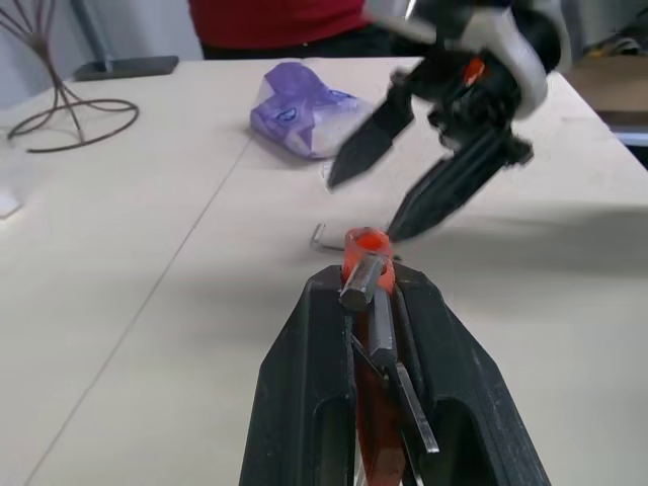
depth of the loose hex key at pixel x=317, y=236: 0.303 m
the hex key holder at pixel x=366, y=253 depth estimate: 0.076 m
Distance (the hex key holder at pixel x=366, y=253, the loose hex key at pixel x=317, y=236): 0.227 m
the point at x=196, y=220 depth (from camera): 0.332 m
